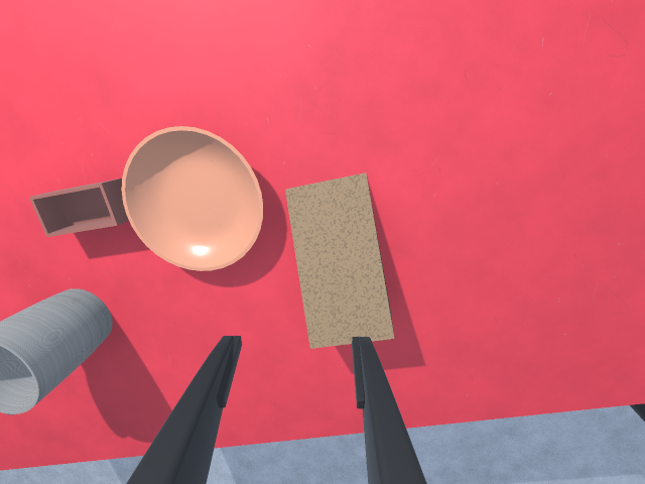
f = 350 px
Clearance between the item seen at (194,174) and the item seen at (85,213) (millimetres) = 8
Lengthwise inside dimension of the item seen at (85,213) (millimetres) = 63
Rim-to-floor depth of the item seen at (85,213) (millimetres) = 23
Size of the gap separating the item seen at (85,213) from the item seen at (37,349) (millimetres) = 61
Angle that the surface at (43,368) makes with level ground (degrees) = 90
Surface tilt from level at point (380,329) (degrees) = 21
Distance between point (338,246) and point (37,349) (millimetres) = 249
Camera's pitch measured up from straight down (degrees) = 20
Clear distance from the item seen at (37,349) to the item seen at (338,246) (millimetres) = 204
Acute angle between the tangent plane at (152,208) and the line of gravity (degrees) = 56
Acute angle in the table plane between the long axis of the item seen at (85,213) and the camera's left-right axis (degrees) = 11
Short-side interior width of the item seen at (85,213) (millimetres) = 30
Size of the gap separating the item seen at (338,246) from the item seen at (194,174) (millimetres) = 23
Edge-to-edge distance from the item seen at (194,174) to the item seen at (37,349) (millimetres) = 97
